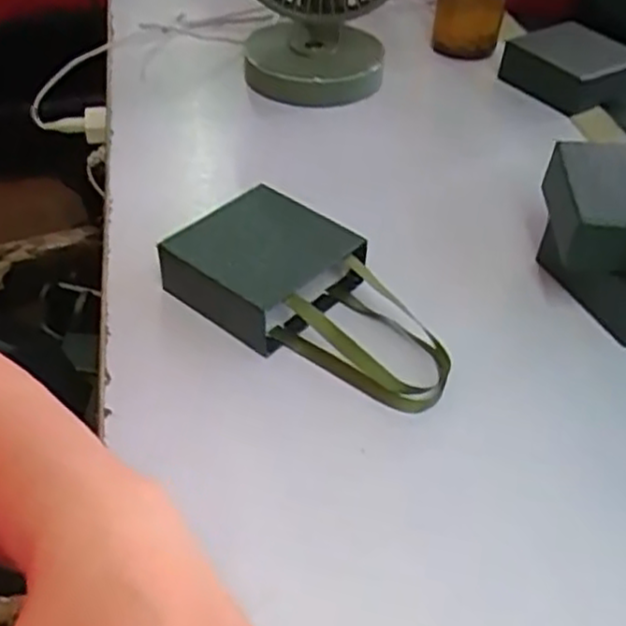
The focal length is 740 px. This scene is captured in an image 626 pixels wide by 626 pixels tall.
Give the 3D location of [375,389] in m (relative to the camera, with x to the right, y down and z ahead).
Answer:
(0.034, 0.041, 0.397)

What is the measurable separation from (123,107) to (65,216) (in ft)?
2.406

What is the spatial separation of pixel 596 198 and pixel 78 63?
1.662 ft

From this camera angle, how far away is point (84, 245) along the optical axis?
0.950 metres

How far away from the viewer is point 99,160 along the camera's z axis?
0.608 metres

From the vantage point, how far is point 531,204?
0.506m

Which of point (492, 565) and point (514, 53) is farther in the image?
point (514, 53)

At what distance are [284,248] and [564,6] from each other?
0.597 meters

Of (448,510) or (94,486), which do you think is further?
(448,510)

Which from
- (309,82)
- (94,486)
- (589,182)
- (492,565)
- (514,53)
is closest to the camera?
(94,486)

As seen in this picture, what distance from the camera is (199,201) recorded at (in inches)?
24.81

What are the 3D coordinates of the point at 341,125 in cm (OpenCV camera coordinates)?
(2.5, -16.7, 65.6)

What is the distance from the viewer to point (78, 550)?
0.762ft

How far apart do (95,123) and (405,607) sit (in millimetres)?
470

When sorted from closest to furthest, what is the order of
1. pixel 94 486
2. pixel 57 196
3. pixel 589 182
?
pixel 94 486 → pixel 589 182 → pixel 57 196

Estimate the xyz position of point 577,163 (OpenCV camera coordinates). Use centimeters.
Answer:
(16.0, -9.1, 44.6)

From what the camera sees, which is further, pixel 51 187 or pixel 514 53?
pixel 51 187

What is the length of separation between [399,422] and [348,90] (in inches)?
11.03

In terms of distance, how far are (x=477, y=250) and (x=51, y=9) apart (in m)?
1.005

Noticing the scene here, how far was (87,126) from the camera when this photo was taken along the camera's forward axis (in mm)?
634

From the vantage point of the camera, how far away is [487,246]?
20.88 inches

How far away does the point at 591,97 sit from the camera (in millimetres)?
663

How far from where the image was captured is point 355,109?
65.3cm
